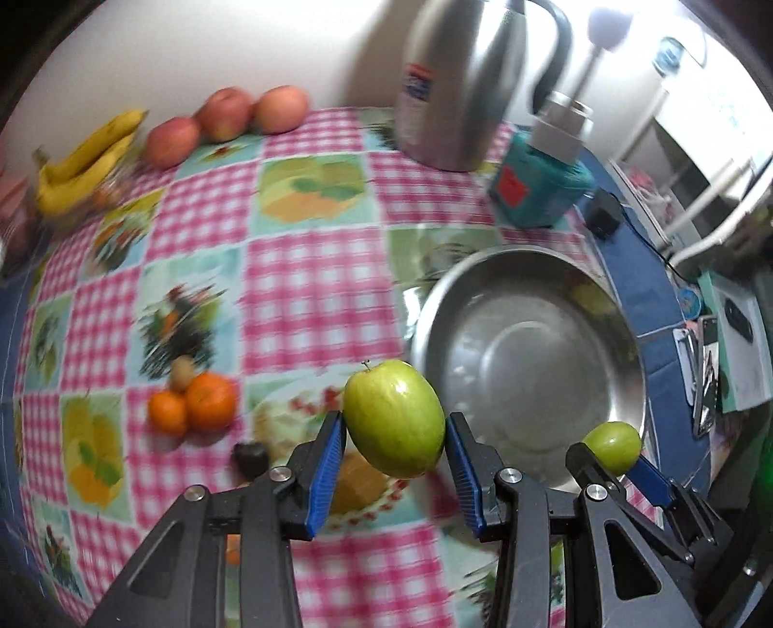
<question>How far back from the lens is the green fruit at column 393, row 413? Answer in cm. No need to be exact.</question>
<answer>around 10 cm</answer>
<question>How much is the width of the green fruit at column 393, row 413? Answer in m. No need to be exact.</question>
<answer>around 0.04 m</answer>
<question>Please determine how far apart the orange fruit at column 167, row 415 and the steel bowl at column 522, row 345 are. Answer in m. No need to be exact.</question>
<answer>around 0.28 m</answer>
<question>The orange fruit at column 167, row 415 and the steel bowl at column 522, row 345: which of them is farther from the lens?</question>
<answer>the steel bowl</answer>
